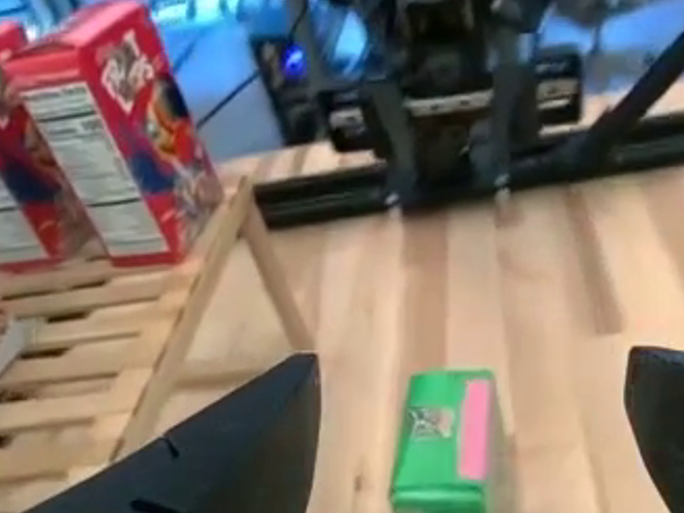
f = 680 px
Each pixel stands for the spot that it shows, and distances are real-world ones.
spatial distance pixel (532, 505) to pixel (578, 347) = 137 mm.
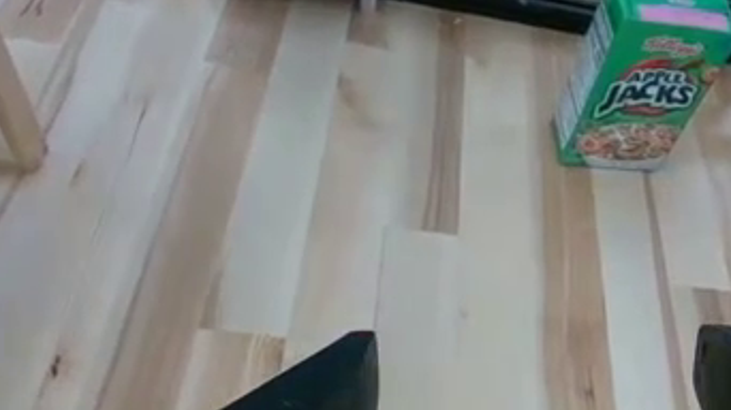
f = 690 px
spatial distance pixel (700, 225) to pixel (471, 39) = 218 mm.
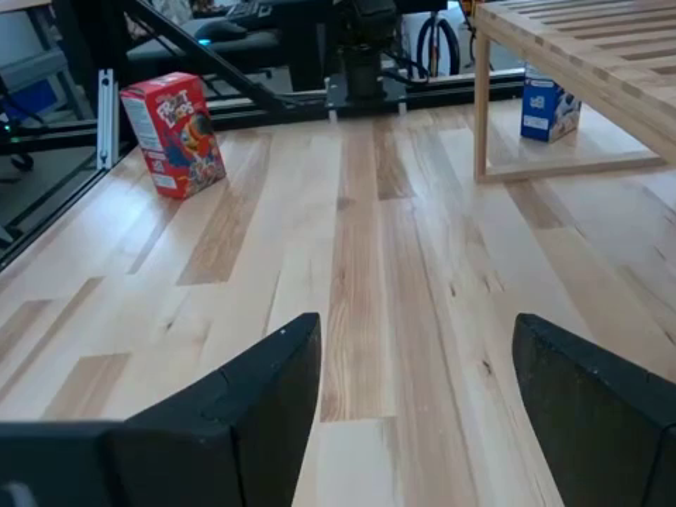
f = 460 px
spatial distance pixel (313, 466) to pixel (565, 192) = 364 mm.
